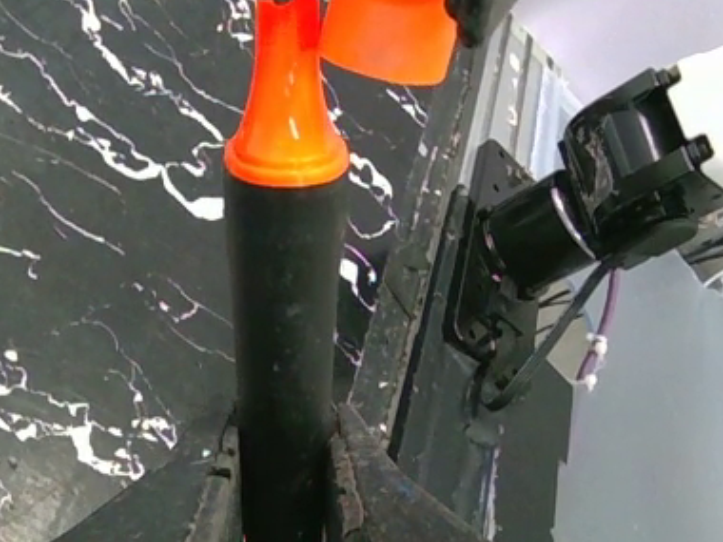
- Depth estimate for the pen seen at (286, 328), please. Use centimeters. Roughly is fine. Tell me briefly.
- Along the camera's viewing axis, the pen seen at (286, 328) is 11 centimeters out.
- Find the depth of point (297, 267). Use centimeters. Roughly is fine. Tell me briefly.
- The estimated depth of point (297, 267) from the camera is 11 centimeters.
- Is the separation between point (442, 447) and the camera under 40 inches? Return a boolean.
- true
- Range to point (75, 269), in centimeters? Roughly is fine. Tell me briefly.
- The camera sees point (75, 269) at a depth of 32 centimeters.
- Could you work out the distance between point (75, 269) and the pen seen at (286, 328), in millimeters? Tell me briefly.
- Between point (75, 269) and the pen seen at (286, 328), the distance is 230 millimeters.
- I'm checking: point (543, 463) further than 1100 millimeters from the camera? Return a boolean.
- false
